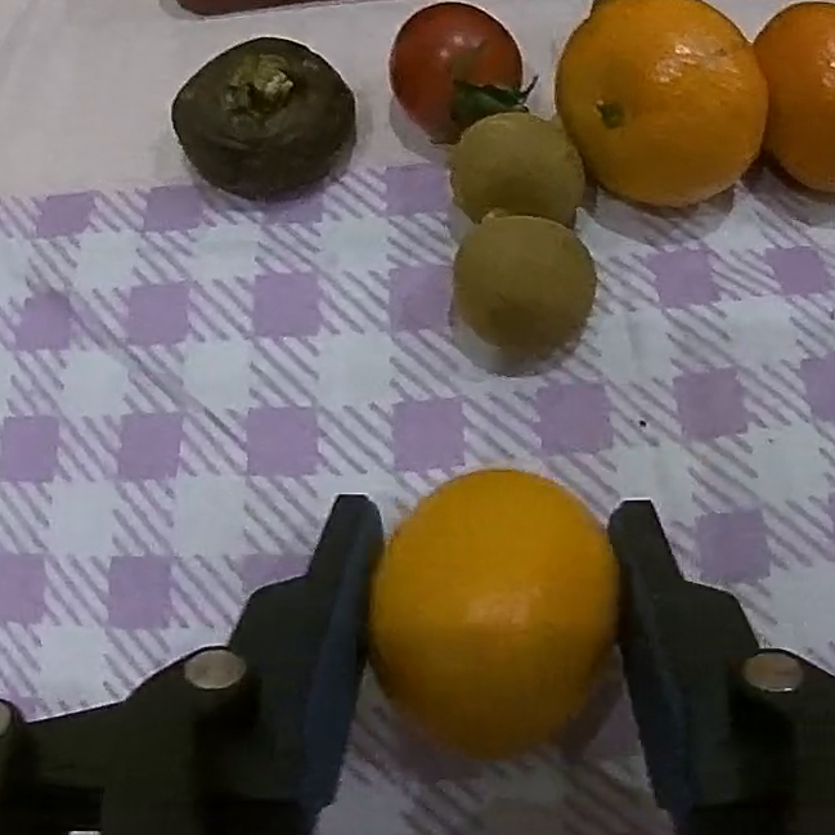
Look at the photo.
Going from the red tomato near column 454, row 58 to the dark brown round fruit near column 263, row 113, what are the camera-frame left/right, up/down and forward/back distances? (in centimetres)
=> 3.7 to the left, 1.1 down, 0.3 back
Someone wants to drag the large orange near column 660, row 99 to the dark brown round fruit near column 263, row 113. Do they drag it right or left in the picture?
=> left
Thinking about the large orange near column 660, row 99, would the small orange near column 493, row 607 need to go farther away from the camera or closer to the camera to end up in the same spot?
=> farther
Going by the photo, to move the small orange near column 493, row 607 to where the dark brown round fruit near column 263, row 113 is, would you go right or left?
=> left
